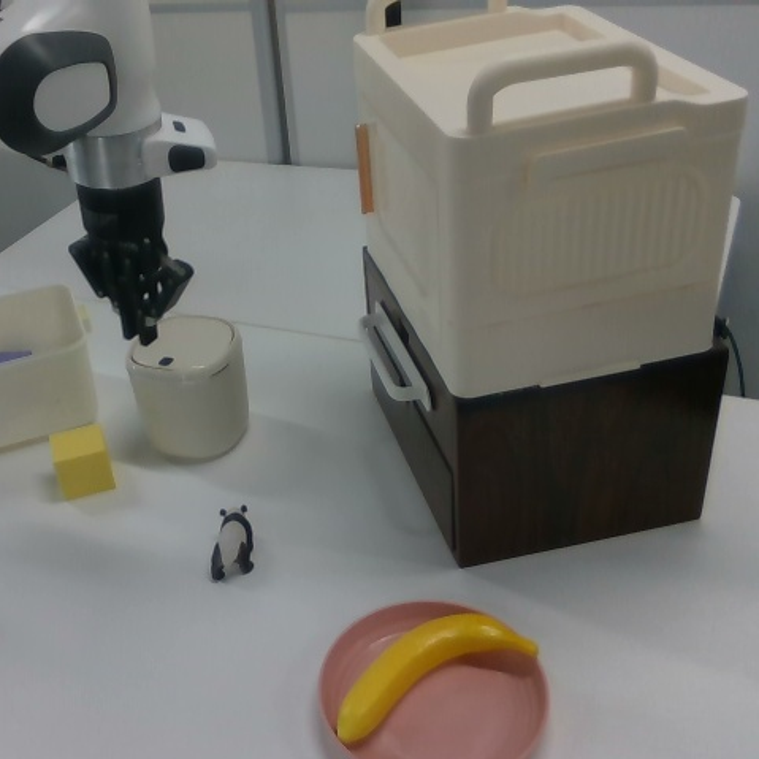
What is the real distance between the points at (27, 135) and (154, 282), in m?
0.235
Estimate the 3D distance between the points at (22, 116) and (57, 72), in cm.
4.0
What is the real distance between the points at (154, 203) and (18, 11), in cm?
20.1
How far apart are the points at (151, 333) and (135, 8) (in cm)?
30.7
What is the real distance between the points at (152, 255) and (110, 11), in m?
0.218
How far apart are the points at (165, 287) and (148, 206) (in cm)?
7.7
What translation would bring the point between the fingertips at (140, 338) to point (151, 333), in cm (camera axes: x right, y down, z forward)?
1.4, -0.4, -2.4
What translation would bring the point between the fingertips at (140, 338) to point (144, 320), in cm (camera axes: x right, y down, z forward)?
0.8, -1.5, -2.9
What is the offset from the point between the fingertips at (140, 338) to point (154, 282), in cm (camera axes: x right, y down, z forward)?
1.9, -5.1, -4.5
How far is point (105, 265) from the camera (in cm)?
89.8
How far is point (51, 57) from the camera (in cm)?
68.8
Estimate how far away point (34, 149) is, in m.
0.722
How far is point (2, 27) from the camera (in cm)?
69.4
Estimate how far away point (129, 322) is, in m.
0.944
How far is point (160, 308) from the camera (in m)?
0.895
